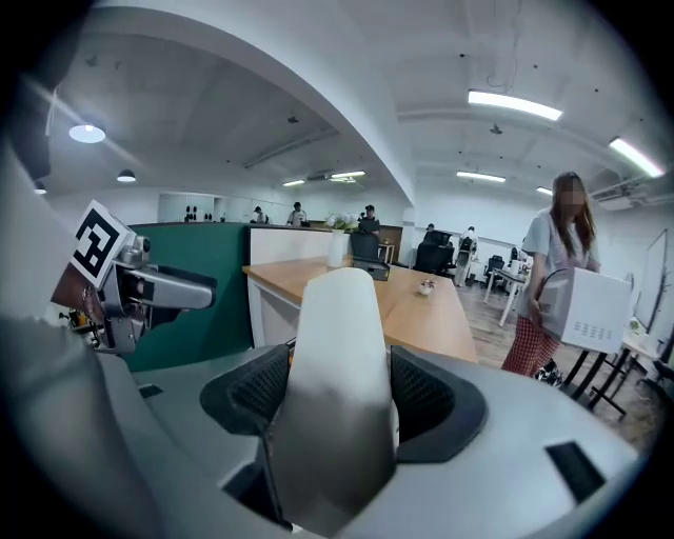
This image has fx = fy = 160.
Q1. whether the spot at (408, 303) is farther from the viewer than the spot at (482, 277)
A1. No

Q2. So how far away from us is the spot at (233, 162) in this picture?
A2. 4.84 m

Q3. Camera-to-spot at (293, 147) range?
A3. 3.86 m

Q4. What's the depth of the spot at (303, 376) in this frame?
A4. 0.08 m

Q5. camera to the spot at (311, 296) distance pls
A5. 0.11 m

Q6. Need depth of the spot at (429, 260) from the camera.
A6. 1.72 m

